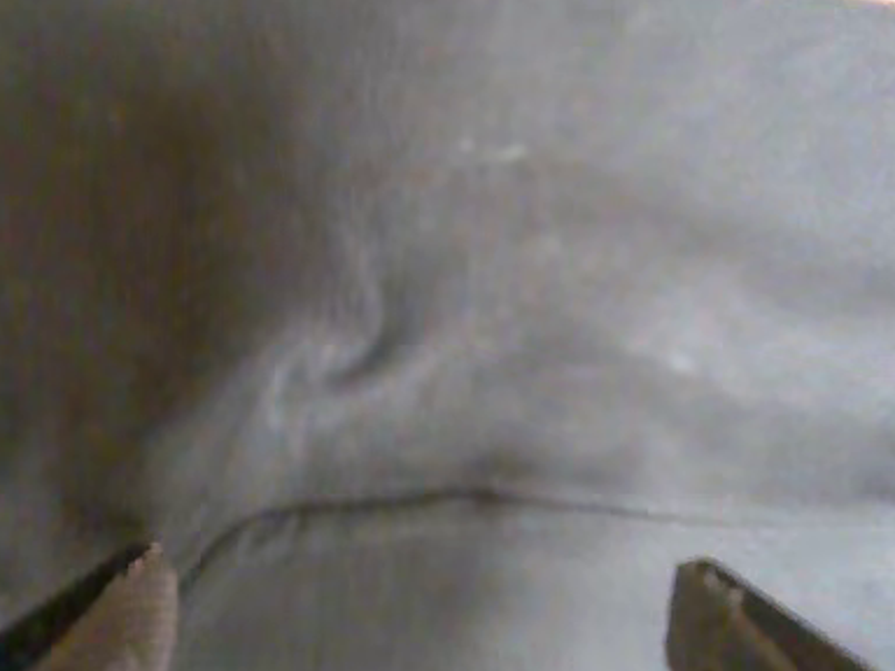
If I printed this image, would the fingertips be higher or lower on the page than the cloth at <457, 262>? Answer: Lower.
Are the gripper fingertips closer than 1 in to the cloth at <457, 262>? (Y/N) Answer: N.
